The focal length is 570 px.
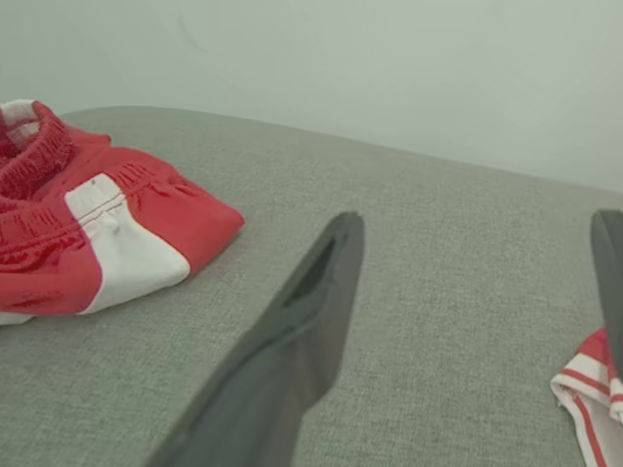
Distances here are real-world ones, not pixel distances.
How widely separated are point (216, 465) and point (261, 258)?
25.3 centimetres

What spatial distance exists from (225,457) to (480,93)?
57.4 cm

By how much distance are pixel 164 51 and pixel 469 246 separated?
0.459 meters

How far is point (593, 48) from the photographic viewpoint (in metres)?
0.526

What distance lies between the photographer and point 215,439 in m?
0.070

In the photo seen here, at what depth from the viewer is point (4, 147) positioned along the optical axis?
14.73 inches

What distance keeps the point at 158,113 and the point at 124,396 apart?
343mm

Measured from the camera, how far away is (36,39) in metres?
0.693

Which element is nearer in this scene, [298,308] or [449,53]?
[298,308]

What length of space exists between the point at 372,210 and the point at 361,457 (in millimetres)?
180

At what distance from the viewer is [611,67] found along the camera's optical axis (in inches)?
20.78

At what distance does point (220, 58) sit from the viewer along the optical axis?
2.122 feet

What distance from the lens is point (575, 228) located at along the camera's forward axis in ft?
1.190

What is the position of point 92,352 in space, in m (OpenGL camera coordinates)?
(-0.088, -0.049, -0.268)

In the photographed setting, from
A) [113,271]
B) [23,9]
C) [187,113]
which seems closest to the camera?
[113,271]

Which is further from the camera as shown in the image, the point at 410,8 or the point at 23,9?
the point at 23,9

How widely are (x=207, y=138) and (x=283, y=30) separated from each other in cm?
20.6

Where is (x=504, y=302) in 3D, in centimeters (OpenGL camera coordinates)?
(10.0, -3.7, -28.8)

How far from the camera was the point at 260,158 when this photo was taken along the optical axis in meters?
0.437

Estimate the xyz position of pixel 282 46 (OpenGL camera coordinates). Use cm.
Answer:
(-3.0, 20.0, -62.1)

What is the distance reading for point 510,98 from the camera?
0.575 m

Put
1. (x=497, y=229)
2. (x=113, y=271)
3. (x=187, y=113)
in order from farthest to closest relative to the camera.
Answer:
(x=187, y=113), (x=497, y=229), (x=113, y=271)

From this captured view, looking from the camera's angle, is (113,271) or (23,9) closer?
(113,271)
